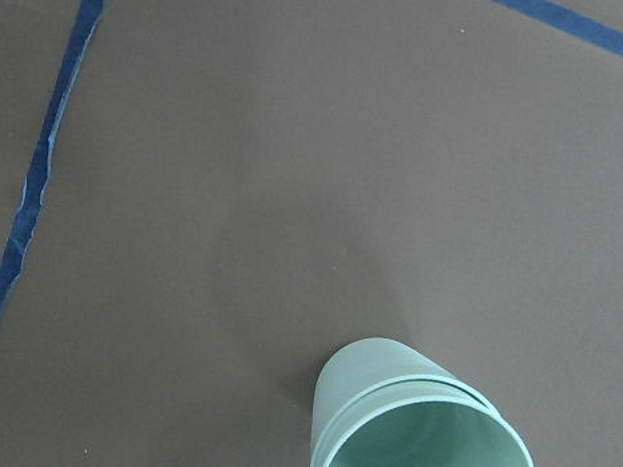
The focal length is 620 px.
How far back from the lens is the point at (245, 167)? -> roughly 0.279m
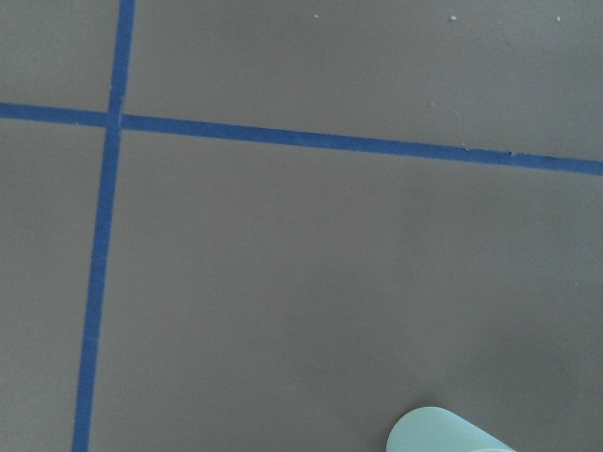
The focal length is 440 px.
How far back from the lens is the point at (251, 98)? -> roughly 0.289m
